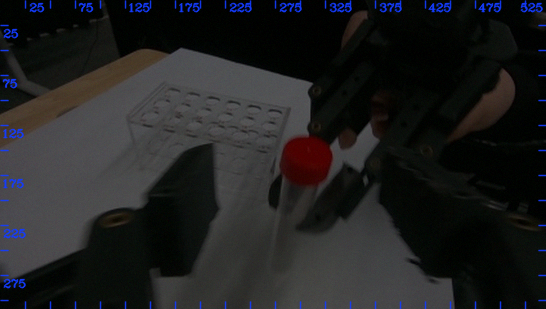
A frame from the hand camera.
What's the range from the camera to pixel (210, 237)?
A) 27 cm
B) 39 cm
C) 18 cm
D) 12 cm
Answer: A
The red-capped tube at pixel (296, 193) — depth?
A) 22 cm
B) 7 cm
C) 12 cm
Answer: C
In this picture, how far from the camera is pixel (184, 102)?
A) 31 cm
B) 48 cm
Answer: A
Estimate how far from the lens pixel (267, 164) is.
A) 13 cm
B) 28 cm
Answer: B
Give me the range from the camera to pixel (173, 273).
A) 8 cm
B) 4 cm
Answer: A
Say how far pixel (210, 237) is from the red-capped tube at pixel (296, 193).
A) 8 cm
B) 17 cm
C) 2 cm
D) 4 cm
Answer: B
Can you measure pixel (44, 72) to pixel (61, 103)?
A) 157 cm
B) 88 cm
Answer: A
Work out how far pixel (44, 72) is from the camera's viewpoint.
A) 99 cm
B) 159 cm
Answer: B
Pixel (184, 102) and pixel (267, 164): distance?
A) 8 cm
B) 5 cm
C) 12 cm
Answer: C
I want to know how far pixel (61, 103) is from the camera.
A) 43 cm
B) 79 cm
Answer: A
